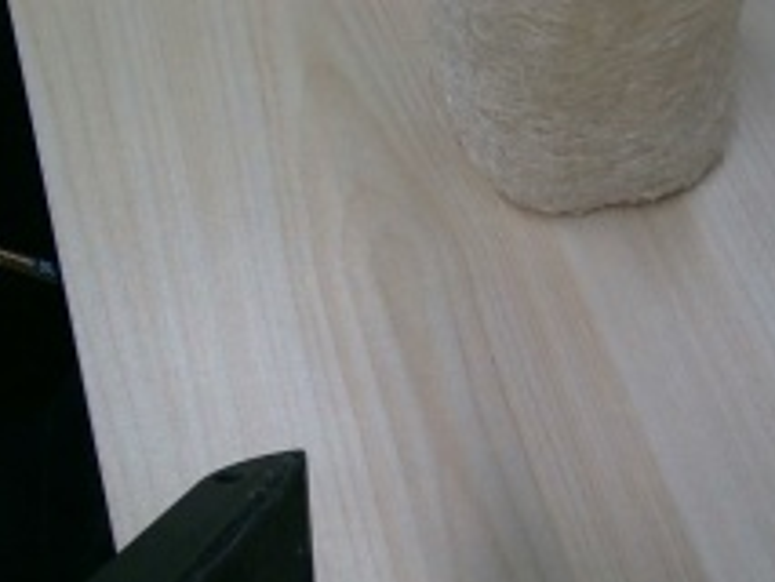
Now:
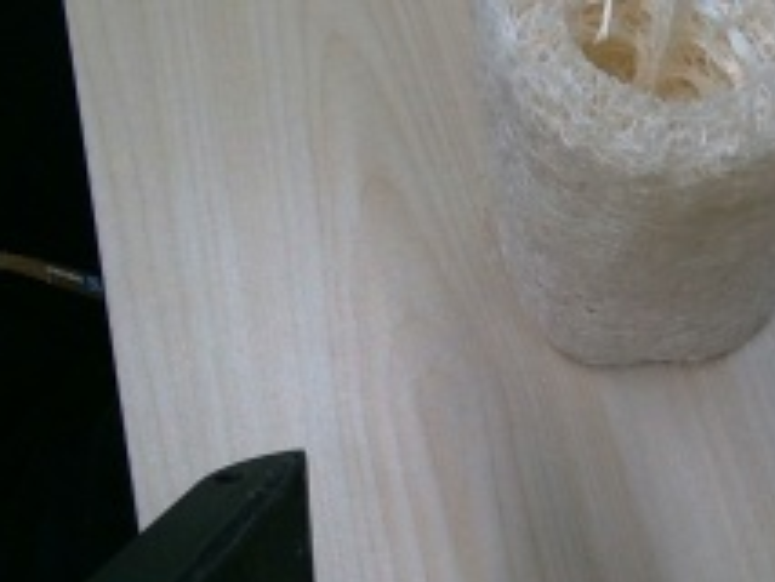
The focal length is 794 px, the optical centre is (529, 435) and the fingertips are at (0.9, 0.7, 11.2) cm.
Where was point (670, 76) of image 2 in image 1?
out of view
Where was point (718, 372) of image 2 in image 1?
[677, 215]
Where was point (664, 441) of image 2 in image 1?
[635, 301]
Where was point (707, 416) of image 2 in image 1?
[675, 268]
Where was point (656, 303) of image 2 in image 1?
[604, 113]
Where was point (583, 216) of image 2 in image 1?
out of view
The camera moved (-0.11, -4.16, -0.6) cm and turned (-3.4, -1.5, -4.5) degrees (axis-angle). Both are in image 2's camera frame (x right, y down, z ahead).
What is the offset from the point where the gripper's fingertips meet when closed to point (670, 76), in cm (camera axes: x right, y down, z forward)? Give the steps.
In image 1: out of view, so can't triangulate
Depth by eye ≈ 11.1 cm
Right of the camera = (x - centre x) × depth / focal length = (670 - 529) × 11.1 / 794 = 2.0 cm
Down from the camera = (y - centre y) × depth / focal length = (76 - 435) × 11.1 / 794 = -5.0 cm
Offset = (right, down, depth) - fingertips = (2.0, -5.0, 11.1) - (0.9, 0.7, 11.2) = (1.1, -5.7, -0.1) cm
Between the fingers? no
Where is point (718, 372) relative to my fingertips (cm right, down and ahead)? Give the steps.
In image 1: (677, 215)
Lens distortion: small
With the camera's turn undone = (677, 215) rotated by (3.4, 1.5, 4.5) degrees = (721, 176)
Parallax in y = 176 - 372 = -196 px
Pixels from centre = 176 - 435 = -259 px
Depth = (focal length × move down - pixels from centre × move ahead) / parallax = (794 × (-4.16) - (-259) × (-0.6)) / (-196) = (-3303.04 - 155.4) / (-196) = -3458.44 / (-196) = 17.6 cm
Right of the camera = (x - centre x) × depth / focal length = (718 - 529) × 17.6 / 794 = 4.2 cm
Down from the camera = (y - centre y) × depth / focal length = (372 - 435) × 17.6 / 794 = -1.4 cm
Offset = (right, down, depth) - fingertips = (4.2, -1.4, 17.6) - (0.9, 0.7, 11.2) = (3.3, -2.1, 6.4) cm
Between the fingers? no
